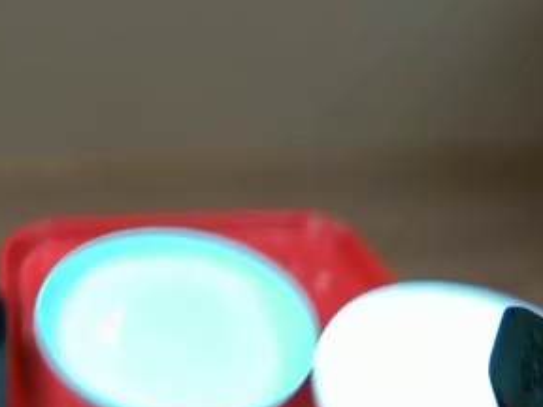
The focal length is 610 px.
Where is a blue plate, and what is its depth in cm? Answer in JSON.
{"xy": [176, 321], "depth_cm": 42.5}
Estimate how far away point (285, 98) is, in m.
0.72
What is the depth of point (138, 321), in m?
0.42
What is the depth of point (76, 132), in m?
0.65
